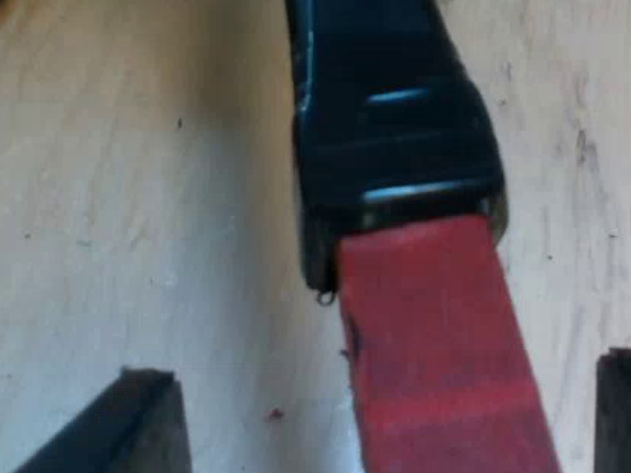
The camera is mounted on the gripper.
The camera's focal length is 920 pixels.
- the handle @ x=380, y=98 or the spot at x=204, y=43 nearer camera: handle @ x=380, y=98
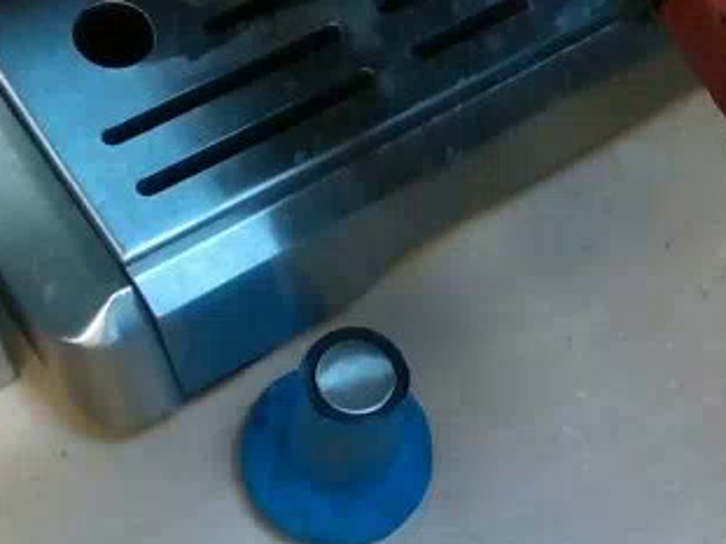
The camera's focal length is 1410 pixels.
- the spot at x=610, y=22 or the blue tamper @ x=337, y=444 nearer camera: blue tamper @ x=337, y=444
